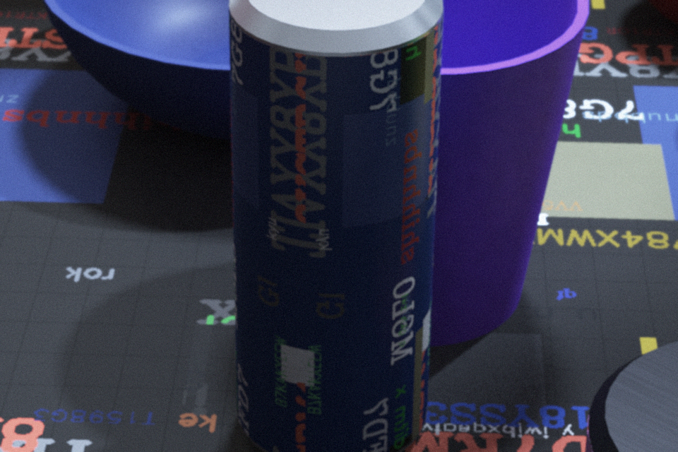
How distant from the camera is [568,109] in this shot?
2.420 ft

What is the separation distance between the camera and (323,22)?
497 millimetres

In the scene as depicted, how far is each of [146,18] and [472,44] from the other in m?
0.172

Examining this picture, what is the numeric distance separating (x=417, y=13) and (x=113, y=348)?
0.539 feet

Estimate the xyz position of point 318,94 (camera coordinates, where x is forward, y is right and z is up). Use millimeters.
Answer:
(498, -5, 31)

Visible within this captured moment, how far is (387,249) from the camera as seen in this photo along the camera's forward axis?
1.726 ft

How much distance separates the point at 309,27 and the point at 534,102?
0.322 ft

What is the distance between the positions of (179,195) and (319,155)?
18.5 cm

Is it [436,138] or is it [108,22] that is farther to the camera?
[108,22]

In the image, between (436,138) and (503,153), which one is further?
(503,153)

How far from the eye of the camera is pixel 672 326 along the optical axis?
24.60 inches

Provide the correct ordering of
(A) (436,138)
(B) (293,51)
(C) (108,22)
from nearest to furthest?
1. (B) (293,51)
2. (A) (436,138)
3. (C) (108,22)

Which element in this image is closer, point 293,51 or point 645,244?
point 293,51

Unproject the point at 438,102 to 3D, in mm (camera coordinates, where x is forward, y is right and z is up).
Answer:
(524, 25, 31)

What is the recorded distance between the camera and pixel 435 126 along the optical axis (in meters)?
0.524

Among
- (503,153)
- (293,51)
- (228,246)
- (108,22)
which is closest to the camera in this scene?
(293,51)

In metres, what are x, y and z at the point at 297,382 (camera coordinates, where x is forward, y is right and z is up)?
(0.546, -0.011, -0.041)

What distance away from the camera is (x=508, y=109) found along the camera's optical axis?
1.854 feet

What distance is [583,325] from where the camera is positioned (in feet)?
2.050

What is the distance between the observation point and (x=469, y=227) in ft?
1.928

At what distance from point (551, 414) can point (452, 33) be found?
0.125 meters

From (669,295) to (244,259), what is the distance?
0.161 metres

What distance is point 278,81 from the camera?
501 millimetres
